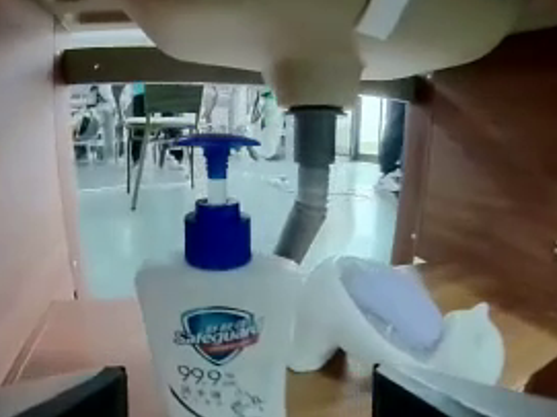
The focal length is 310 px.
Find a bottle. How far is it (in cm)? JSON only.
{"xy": [218, 309], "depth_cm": 12.7}
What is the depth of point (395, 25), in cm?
18.1
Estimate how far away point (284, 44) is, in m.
0.204
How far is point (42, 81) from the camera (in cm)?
27.7
